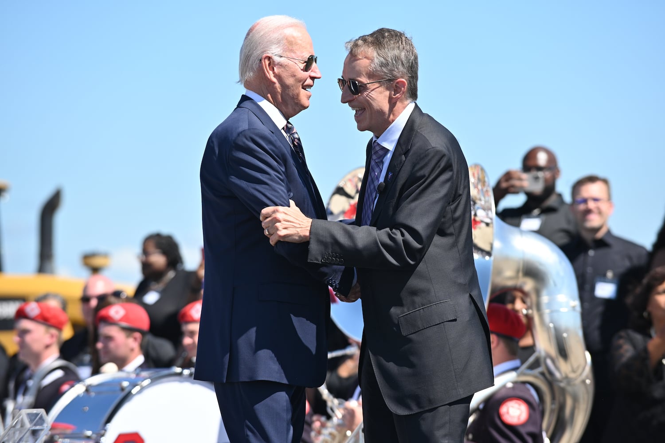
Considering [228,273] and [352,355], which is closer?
[228,273]

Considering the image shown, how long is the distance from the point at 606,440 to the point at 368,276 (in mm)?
4516

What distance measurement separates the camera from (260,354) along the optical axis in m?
5.97

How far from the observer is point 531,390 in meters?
9.20

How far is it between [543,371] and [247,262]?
3.94m

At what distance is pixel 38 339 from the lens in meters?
13.6

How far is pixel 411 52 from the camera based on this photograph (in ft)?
20.6

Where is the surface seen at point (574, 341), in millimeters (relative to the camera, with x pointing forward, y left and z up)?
(9656, -1350, -670)

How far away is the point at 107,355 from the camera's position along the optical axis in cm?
1237

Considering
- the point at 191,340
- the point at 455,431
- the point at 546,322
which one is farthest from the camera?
the point at 191,340

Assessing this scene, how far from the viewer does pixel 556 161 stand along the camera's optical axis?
12812 mm

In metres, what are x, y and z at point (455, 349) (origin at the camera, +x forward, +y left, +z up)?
(5.82, -0.42, -0.43)

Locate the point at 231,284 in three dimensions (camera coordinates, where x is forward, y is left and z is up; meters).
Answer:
(6.10, 0.36, -0.22)

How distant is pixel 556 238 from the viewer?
12.4 meters

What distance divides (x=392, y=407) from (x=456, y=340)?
32 centimetres

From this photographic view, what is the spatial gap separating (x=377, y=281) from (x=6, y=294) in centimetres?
1765

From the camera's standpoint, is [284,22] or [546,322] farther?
[546,322]

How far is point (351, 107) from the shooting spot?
6.36 metres

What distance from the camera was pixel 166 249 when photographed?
1507cm

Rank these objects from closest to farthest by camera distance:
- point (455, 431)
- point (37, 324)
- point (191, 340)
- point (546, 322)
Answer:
point (455, 431)
point (546, 322)
point (191, 340)
point (37, 324)

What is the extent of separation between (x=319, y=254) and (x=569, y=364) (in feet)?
13.6

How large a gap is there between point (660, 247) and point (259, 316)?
6.43 metres

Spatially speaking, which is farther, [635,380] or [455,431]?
[635,380]
